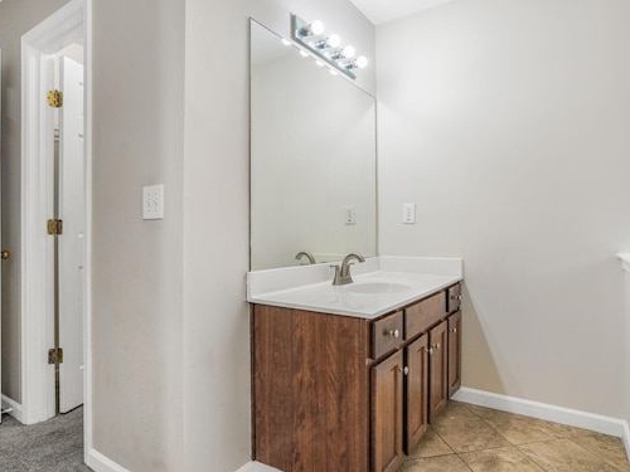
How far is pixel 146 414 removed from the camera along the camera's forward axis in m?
1.48

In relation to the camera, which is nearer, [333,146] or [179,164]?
[179,164]

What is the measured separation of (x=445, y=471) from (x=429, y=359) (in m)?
0.47

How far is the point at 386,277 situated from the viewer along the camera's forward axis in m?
2.32

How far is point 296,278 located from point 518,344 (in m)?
1.36

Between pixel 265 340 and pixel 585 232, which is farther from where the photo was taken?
pixel 585 232

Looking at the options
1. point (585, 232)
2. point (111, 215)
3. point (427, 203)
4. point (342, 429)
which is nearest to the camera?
point (342, 429)

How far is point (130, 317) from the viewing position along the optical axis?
60.9 inches

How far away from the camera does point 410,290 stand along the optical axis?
1869 millimetres

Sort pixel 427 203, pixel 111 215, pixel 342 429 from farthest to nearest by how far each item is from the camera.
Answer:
pixel 427 203 → pixel 111 215 → pixel 342 429

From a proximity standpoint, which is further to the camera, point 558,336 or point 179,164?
point 558,336

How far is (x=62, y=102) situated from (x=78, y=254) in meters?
0.87

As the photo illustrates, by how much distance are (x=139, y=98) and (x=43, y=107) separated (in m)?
1.02

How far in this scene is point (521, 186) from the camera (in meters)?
2.15

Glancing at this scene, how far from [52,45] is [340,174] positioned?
5.53 ft

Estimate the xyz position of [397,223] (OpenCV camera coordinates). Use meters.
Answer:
(0.56, -0.08, 2.56)

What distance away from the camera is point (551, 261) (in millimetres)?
2059

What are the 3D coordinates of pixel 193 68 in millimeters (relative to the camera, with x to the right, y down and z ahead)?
(-433, -597, 1406)

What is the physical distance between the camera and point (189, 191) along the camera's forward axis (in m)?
1.38

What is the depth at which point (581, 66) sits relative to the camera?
2.00 m

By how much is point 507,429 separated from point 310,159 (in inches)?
70.2

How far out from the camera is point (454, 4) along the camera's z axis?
2.37 m

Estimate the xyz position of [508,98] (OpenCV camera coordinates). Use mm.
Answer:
(1110, -784, 2190)
